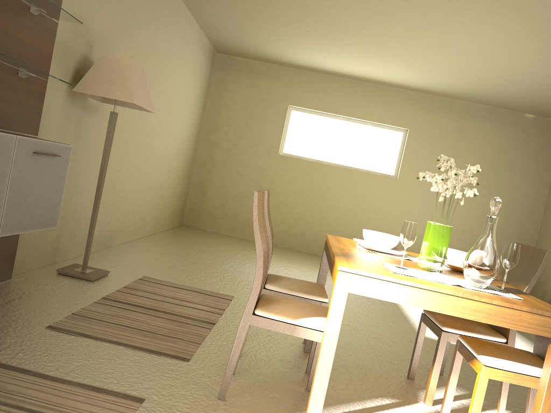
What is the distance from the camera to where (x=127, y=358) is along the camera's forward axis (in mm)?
2532

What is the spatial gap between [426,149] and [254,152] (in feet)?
9.39

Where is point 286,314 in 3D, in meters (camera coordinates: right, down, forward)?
(0.05, 0.51, 2.26)

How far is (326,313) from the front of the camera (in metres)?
2.43

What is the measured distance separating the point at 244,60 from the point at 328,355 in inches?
267

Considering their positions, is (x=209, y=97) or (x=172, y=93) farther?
(x=209, y=97)

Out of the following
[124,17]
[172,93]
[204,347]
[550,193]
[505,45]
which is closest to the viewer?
[204,347]

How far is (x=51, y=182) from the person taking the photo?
303 centimetres

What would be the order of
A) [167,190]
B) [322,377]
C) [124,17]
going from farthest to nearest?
1. [167,190]
2. [124,17]
3. [322,377]

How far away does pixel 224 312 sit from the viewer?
3727 mm

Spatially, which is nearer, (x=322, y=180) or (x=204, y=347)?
(x=204, y=347)

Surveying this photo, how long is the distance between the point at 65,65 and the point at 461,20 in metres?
3.65

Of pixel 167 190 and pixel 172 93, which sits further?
pixel 167 190

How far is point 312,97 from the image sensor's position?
7.96 metres

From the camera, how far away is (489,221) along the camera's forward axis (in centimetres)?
219

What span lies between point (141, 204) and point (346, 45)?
332 centimetres

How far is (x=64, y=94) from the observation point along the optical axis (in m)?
3.68

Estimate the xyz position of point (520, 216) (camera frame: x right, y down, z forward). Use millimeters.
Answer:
(3997, 172, 7800)

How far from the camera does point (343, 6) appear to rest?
4932mm

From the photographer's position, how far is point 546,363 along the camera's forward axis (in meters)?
1.99

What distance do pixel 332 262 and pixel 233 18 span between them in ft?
15.1

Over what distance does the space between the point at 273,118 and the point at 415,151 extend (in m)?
2.42

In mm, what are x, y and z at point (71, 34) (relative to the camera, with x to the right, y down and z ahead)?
(-1536, -1293, 3590)
